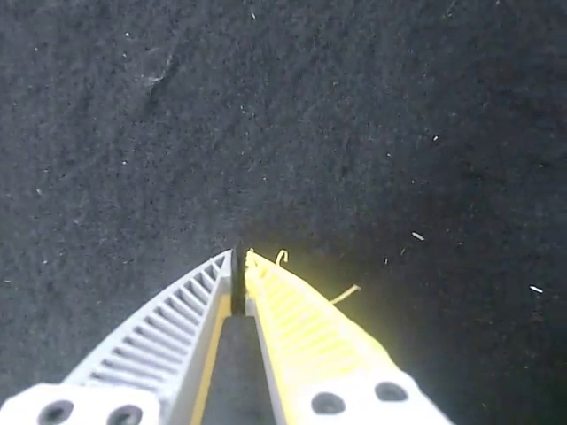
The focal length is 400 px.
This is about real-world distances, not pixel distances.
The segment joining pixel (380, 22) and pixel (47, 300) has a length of 0.15 m.
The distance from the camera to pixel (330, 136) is 0.14 m.
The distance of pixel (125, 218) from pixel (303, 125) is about 0.07 m.
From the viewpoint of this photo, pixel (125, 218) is 0.14 m away.
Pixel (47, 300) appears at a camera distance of 0.14 m.
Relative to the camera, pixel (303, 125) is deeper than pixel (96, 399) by 0.07 m.
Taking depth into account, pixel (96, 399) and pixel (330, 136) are 0.10 m apart.
